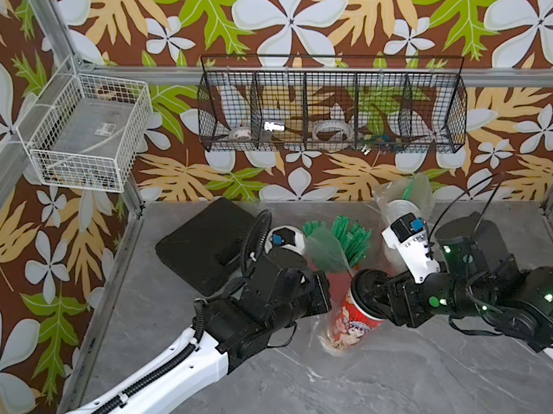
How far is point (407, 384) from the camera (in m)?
0.906
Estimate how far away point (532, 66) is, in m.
0.950
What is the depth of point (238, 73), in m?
0.925
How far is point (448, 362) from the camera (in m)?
0.935
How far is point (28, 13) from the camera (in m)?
0.817
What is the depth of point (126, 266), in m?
1.112
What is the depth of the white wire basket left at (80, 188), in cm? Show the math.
Actual size: about 14.6 cm
Edge pixels: (40, 184), (121, 193)
Apparent size = sqrt((121 - 40)^2 + (193 - 184)^2) = 81 px
Focal length: about 430 px
Distance = focal length * actual size / apparent size = 430 * 14.6 / 81 = 77.5 cm
